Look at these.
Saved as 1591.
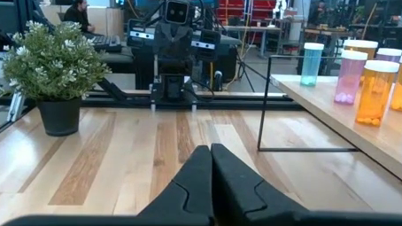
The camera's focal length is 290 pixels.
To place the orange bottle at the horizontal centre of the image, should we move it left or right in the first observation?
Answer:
Left
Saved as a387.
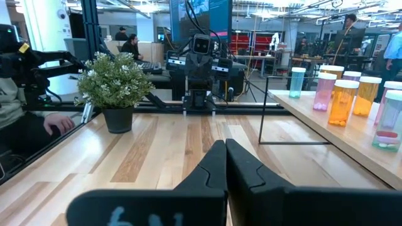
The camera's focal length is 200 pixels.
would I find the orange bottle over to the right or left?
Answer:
Right
